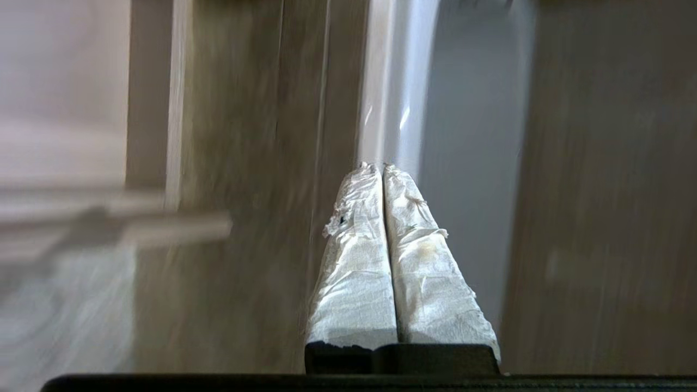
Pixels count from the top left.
<question>how far away is pixel (218, 48) from the camera in this shot
Say it as you would aloud.</question>
<answer>fifty-seven centimetres</answer>
<question>how far away is pixel (356, 122) from the camera in this shot
Say it as you would aloud.</question>
<answer>forty-three centimetres</answer>
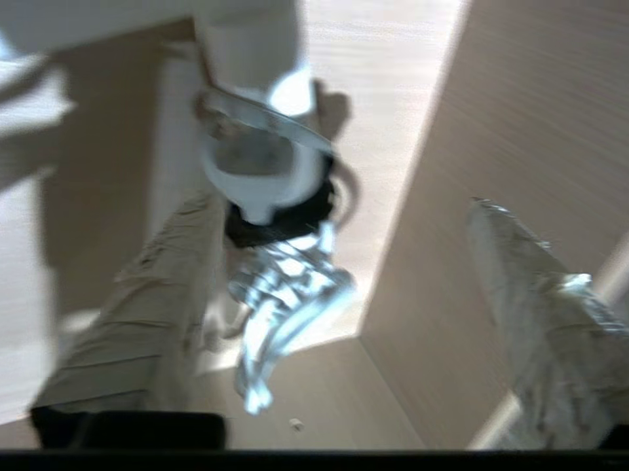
<question>how far away is pixel (583, 88) from the camera in this shot
Say it as you would aloud.</question>
<answer>twenty-six centimetres</answer>
<question>how far away is pixel (596, 118) from the camera in this shot
Say it as you would aloud.</question>
<answer>twenty-six centimetres</answer>
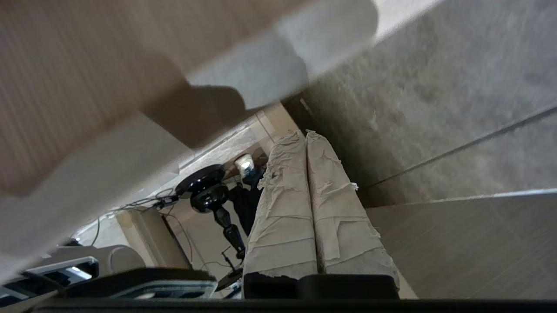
<question>how far away is pixel (314, 97) from the camera in this shot
Say it as you would aloud.</question>
<answer>sixty-seven centimetres</answer>
<question>how far away is pixel (497, 190) from the camera in this shot
Say it as you would aloud.</question>
<answer>twenty-nine centimetres</answer>
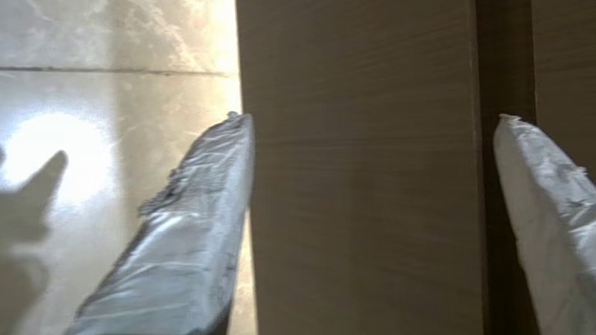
<question>how far away is pixel (38, 272) from the camera in this shot
Say it as you would aloud.</question>
<answer>fifty-four centimetres</answer>
<question>how far away is pixel (487, 101) from the camera in this shot
Say it as you would aloud.</question>
<answer>twenty-two centimetres</answer>
